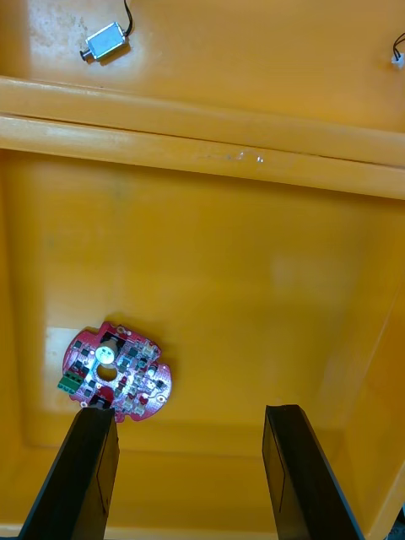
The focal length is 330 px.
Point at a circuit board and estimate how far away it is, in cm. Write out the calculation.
Pixel: (124, 369)
Opposite edges: (67, 350), (168, 395)
Apparent span = sqrt((168 - 67)^2 + (395 - 350)^2) = 111 px
Actual span ≈ 9.0 cm
Depth = focal length * actual span / apparent span = 330 * 9.0 / 111 = 26.8 cm
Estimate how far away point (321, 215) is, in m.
0.237
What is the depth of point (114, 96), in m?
0.149
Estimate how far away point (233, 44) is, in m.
0.196
